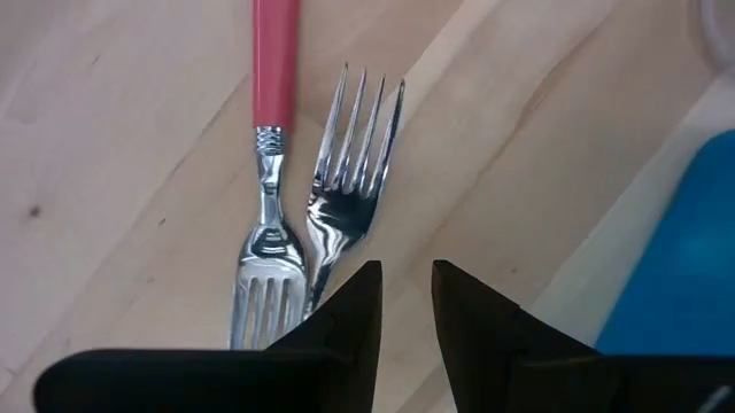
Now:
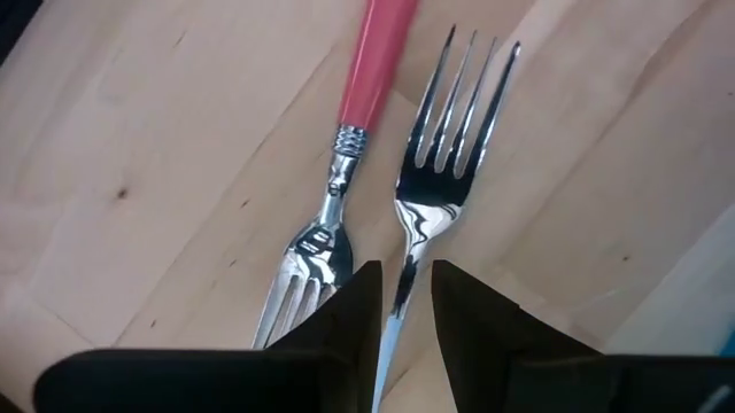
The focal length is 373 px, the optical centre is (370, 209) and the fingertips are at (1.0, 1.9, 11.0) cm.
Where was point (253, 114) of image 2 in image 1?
[170, 133]
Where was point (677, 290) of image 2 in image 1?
[559, 296]
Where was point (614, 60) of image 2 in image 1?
[503, 91]
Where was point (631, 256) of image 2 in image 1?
[519, 268]
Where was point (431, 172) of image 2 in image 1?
[338, 194]
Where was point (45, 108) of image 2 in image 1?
out of view
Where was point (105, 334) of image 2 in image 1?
[12, 357]
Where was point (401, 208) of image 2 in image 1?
[312, 226]
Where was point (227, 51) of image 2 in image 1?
[143, 73]
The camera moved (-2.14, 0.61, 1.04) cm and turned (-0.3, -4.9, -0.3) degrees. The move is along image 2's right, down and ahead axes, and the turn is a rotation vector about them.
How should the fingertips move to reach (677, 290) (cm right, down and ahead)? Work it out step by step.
Match in image 1: (559, 296)
Lens distortion: small
Without the rotation = (559, 296) rotated by (0.3, 4.9, 0.3) degrees = (600, 299)
Disparity in x = 600 - 677 = -77 px
Pixels from centre = 600 - 370 = 230 px
Depth = (focal length * move right - pixels from centre * move ahead) / disparity = (373 * (-2.14) - 230 * 1.04) / (-77) = (-798.22 - 239.2) / (-77) = -1037.42 / (-77) = 13.5 cm
Right of the camera = (x - centre x) * depth / focal length = (677 - 370) * 13.5 / 373 = 11.1 cm
Down from the camera = (y - centre y) * depth / focal length = (290 - 209) * 13.5 / 373 = 2.9 cm
From the fingertips = (right, down, depth) - fingertips = (11.1, 2.9, 13.5) - (1.0, 1.9, 11.0) = (10.1, 1.0, 2.5) cm
If I closed now, would that point be between the fingertips? no
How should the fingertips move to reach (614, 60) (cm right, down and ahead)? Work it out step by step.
Match in image 1: (503, 91)
Lens distortion: small
Without the rotation = (503, 91) rotated by (0.3, 4.9, 0.3) degrees = (541, 85)
Disparity in x = 541 - 614 = -73 px
Pixels from centre = 541 - 370 = 171 px
Depth = (focal length * move right - pixels from centre * move ahead) / disparity = (373 * (-2.14) - 171 * 1.04) / (-73) = (-798.22 - 177.84) / (-73) = -976.06 / (-73) = 13.4 cm
Right of the camera: about 8.9 cm
Down from the camera: about -5.5 cm
From the fingertips = (right, down, depth) - fingertips = (8.9, -5.5, 13.4) - (1.0, 1.9, 11.0) = (7.9, -7.4, 2.4) cm
If I closed now, would that point be between the fingertips? no
